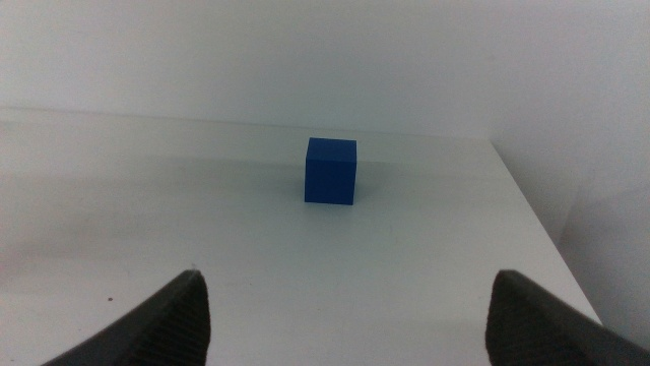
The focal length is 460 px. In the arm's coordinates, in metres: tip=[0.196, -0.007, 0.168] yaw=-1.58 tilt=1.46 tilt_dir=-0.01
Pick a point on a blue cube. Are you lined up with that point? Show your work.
Blue cube: at (331, 171)
Going straight down, the gripper lands: below the image
Gap right in the image ≈ 0.005 m
Gap up in the image ≈ 0.323 m
Image right, in the arm's axes = (cos(yaw), sin(yaw)) = (cos(-1.58), sin(-1.58)) = (-0.009, -1.000)
Image up, in the arm's axes = (-sin(yaw), cos(yaw)) = (1.000, -0.009)
Move = gap right · image right + gap up · image up = 0.005 · (-0.009, -1.000) + 0.323 · (1.000, -0.009) = (0.323, -0.008) m
New position = tip + move = (0.196, -0.007) + (0.323, -0.008) = (0.519, -0.015) m
Length of the move = √(0.323² + (-0.008)²) = 0.323 m
Lined up (within 0.02 m)? 0.323 ≥ 0.02, so no
